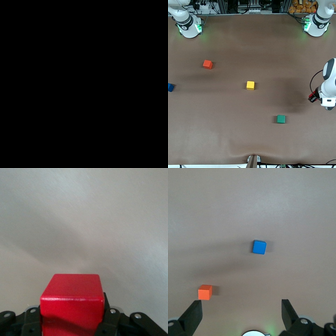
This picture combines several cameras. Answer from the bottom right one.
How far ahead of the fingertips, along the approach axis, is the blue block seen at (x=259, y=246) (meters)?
0.404
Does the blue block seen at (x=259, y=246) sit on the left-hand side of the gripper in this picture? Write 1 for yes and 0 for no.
0
